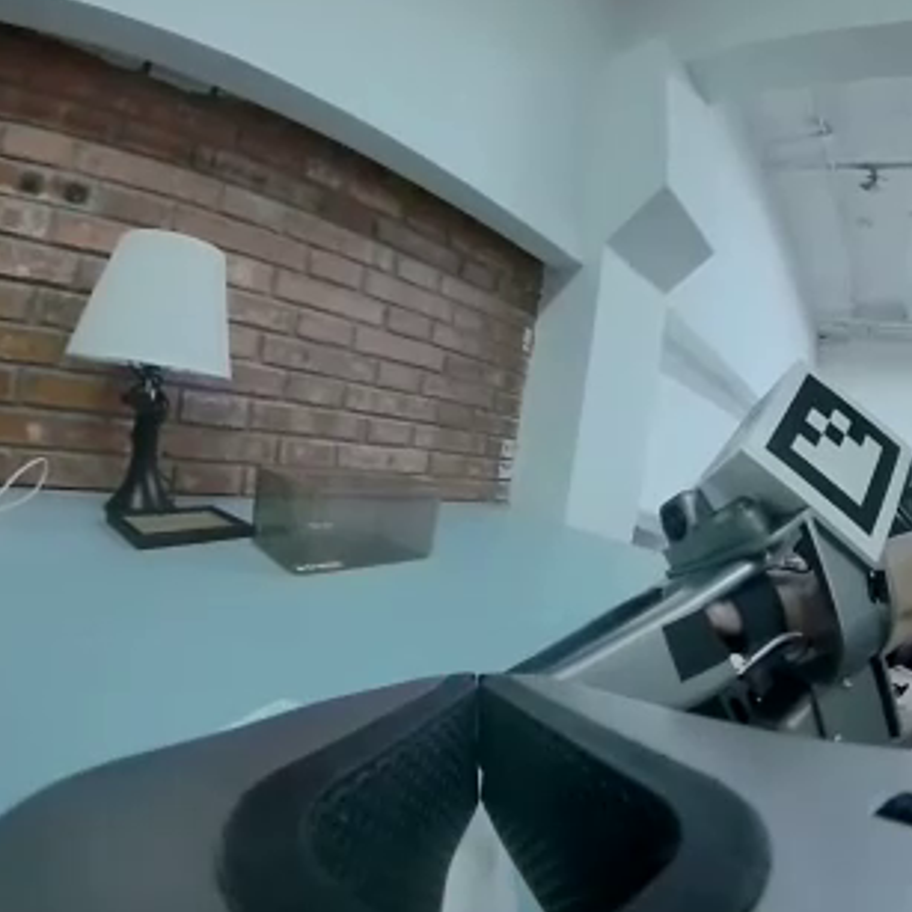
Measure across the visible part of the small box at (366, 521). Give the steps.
Real size ≈ 22.2 cm
Endpoints: (253, 521), (435, 521)
Size in pixels = 435 - 253 = 182 px
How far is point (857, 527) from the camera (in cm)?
12.5
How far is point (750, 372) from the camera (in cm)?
251.2
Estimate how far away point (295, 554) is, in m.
0.444
